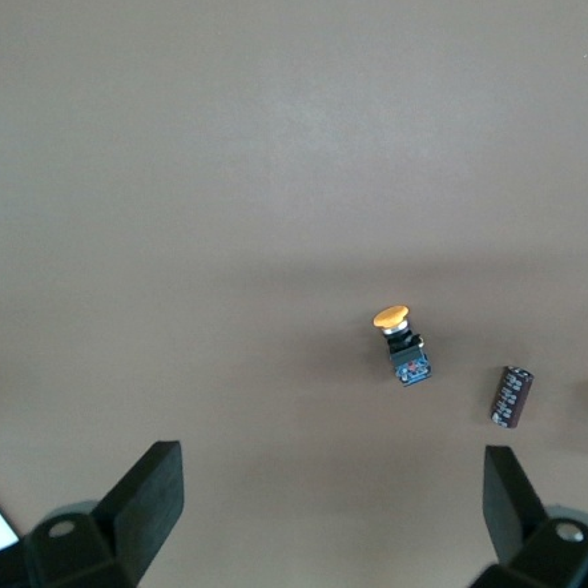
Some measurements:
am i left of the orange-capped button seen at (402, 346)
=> yes
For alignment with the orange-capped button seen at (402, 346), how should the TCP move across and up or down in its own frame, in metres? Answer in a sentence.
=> Aligning the claw with the orange-capped button seen at (402, 346) in the gripper's frame takes 0.046 m to the right and 0.064 m down.
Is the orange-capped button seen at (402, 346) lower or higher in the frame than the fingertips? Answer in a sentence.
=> The orange-capped button seen at (402, 346) is higher in the frame.
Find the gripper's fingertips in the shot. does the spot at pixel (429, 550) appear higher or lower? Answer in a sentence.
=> In the shot, the spot at pixel (429, 550) appears lower than the gripper's fingertips.
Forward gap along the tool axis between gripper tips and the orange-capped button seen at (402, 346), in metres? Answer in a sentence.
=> Ignoring sideways offset, the orange-capped button seen at (402, 346) is ahead of the fingertips along the gripper's axis by 0.374 m.
